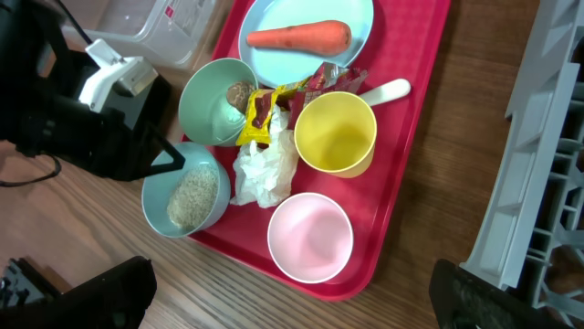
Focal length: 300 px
Where would the yellow cup be in the camera's coordinate system (x right, y down, z forward)? Give x, y, z in mm. (51, -38, 323)
